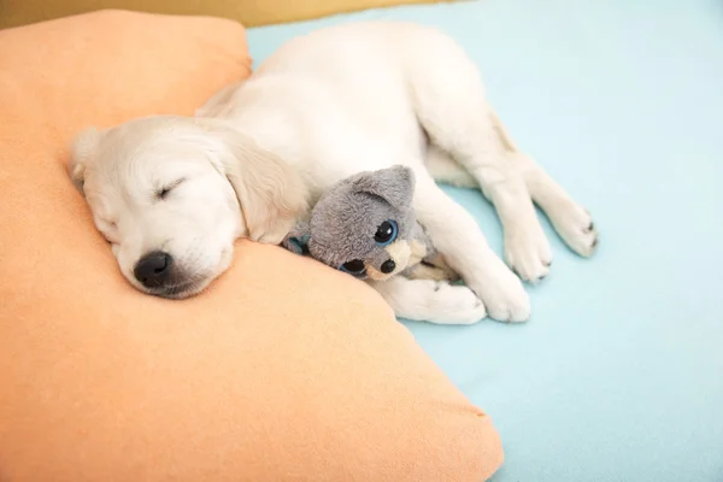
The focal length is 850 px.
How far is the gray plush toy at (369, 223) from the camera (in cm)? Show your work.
Opposite edges: (281, 243), (458, 278)
Actual span ≈ 13.6 cm
Span in the image = √((458 − 281)² + (278 − 243)²) = 180 px
Depth = focal length × actual span / span in the image = 850 × 13.6 / 180 = 64.2 cm
